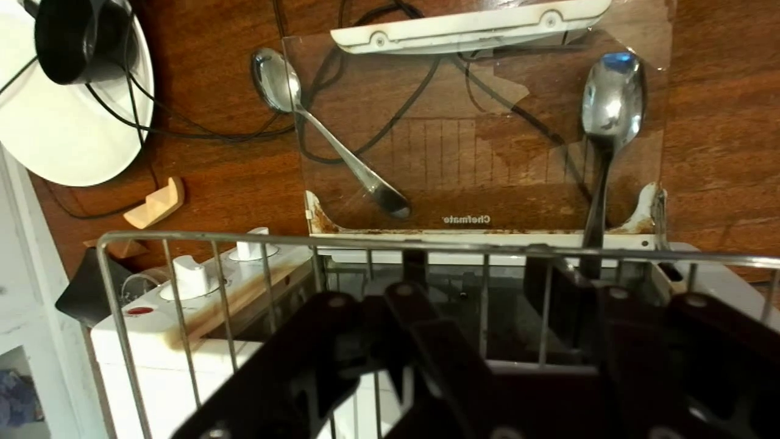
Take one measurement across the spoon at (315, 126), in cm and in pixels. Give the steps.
True size ≈ 19.0 cm
Opposite edges: (253, 54), (393, 216)
Apparent size = sqrt((393 - 253)^2 + (216 - 54)^2) = 214 px
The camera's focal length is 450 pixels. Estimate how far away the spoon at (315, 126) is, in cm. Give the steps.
Depth = focal length * true size / apparent size = 450 * 19.0 / 214 = 40.0 cm
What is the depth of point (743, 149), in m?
0.32
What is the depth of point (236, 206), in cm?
44.5
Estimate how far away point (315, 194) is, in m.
0.41
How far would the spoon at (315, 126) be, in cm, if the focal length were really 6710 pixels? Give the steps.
Depth = focal length * true size / apparent size = 6710 * 19.0 / 214 = 595.7 cm
